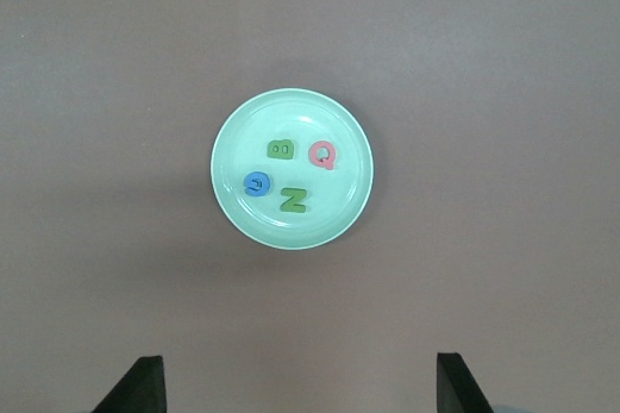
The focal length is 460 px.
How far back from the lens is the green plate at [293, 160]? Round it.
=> 0.58 m
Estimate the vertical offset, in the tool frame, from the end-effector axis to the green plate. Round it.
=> 0.05 m up
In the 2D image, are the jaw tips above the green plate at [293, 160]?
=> no
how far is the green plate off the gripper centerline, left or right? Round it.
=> 0.03 m left
